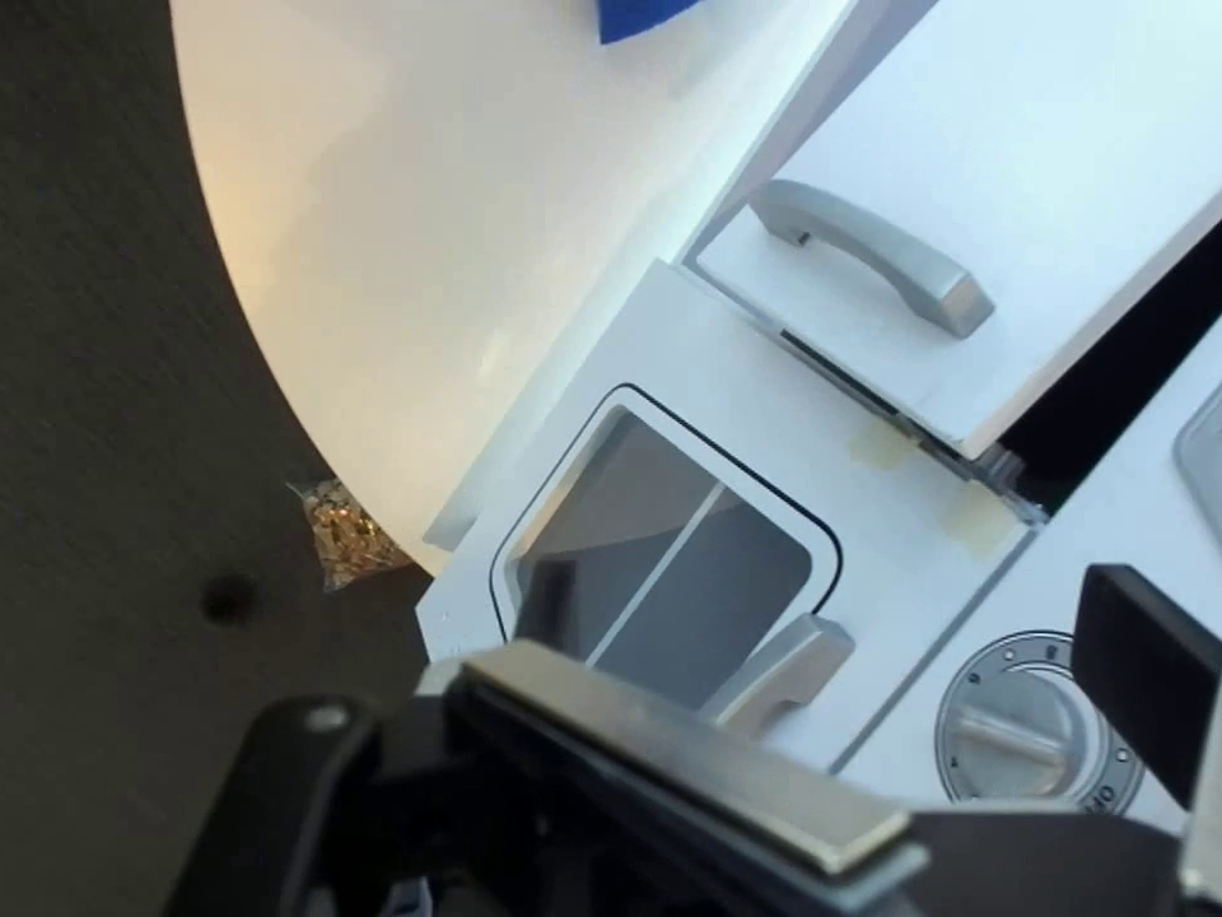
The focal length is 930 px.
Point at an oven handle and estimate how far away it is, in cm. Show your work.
Location: (779, 676)
Edges: (754, 655), (805, 703)
Size in pixels = sqrt((805 - 754)**2 + (703 - 655)**2) = 70 px
True size ~ 2.4 cm
Depth = focal length * true size / size in pixels = 930 * 2.4 / 70 = 31.9 cm
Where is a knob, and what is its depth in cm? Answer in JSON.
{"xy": [1015, 732], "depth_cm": 25.2}
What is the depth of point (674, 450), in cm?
45.3
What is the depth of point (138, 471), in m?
1.27
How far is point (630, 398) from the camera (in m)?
0.47
